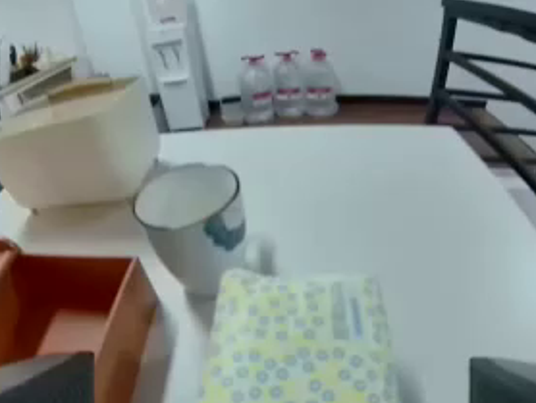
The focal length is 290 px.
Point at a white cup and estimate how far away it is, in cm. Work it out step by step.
Pixel: (205, 243)
Endpoints: (154, 249), (241, 199)
Apparent size = √((241 - 154)² + (249 - 199)²) = 100 px
True size ≈ 7.2 cm
Distance from the camera = focal length × true size / apparent size = 290 × 7.2 / 100 = 20.9 cm
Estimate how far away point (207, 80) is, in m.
2.278
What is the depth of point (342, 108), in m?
2.337
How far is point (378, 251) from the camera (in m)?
0.281
